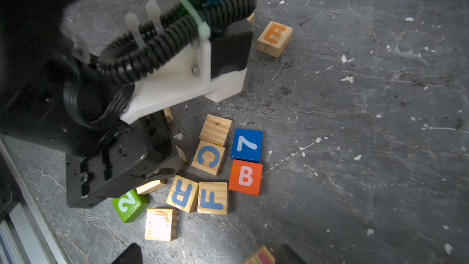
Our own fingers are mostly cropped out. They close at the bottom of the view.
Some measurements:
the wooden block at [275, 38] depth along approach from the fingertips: 178 mm.
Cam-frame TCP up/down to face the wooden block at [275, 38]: Up.
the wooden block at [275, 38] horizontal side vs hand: Right.
